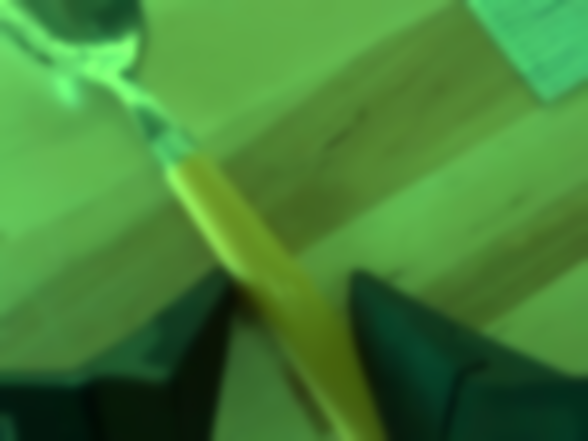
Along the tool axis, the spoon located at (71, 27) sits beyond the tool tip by 2.6 centimeters.
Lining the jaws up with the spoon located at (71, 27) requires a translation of 6.3 centimeters left and 6.9 centimeters up.
